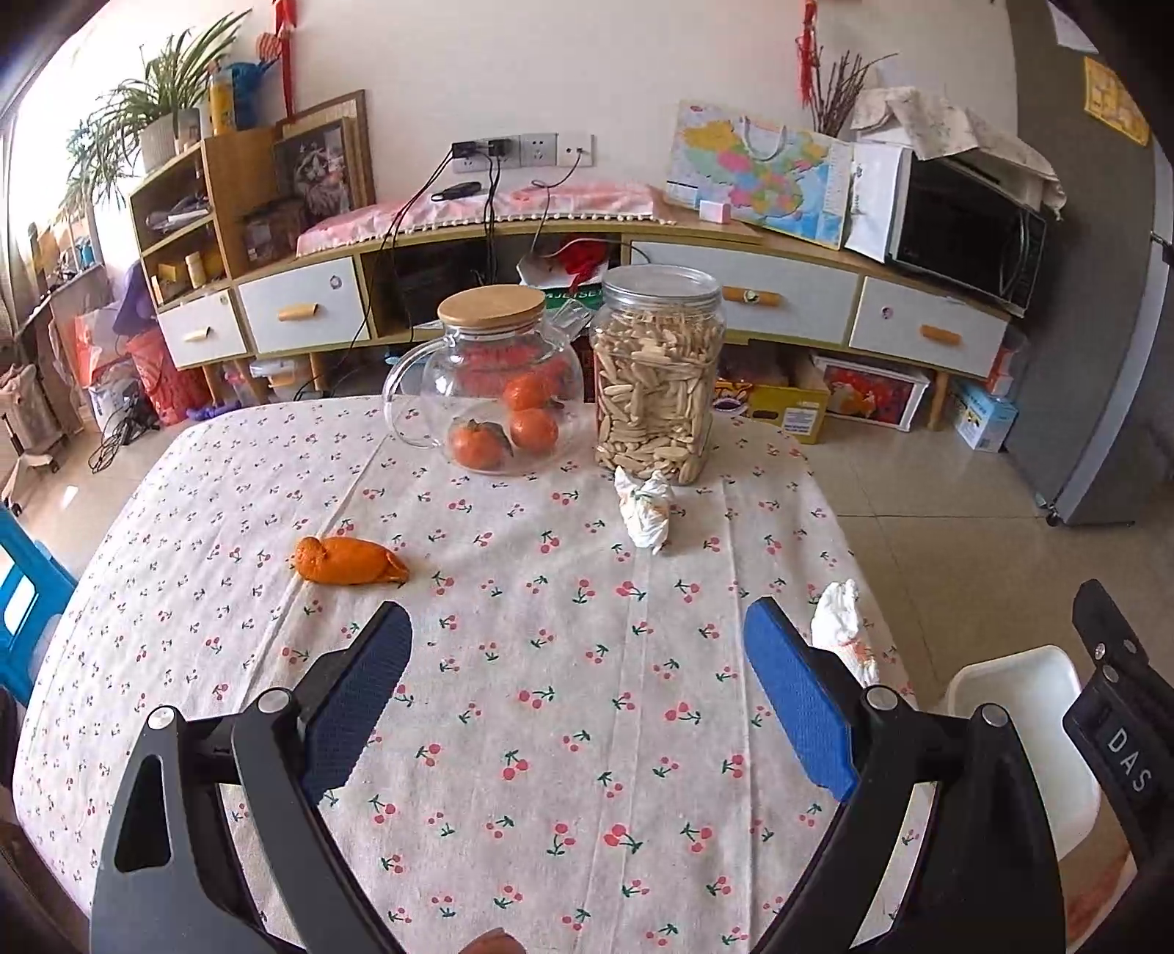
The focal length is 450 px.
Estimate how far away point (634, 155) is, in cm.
83.3
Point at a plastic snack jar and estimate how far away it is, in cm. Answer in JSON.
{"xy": [657, 374], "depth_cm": 30.0}
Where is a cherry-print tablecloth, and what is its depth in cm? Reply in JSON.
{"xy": [572, 734], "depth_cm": 21.0}
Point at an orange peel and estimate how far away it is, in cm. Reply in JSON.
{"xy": [348, 561], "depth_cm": 27.2}
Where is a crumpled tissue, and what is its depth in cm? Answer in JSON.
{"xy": [646, 506], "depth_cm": 29.7}
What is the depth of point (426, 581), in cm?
28.4
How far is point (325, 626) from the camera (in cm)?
25.4
